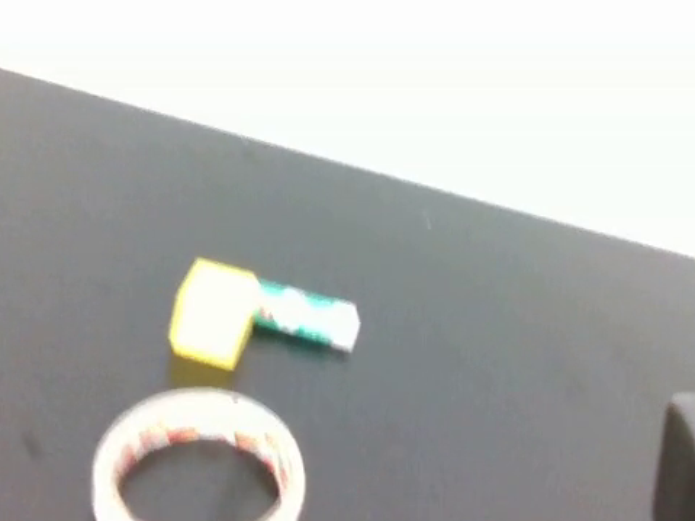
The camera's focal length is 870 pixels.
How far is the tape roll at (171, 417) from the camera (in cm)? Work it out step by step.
Real size ≈ 9.9 cm
Edges: (93, 471), (303, 471)
Apparent size = 303 - 93 = 210 px
Distance from the camera = focal length × real size / apparent size = 870 × 9.9 / 210 = 41.0 cm
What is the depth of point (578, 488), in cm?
49.8
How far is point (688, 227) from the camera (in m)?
0.77
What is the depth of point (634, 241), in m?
0.75
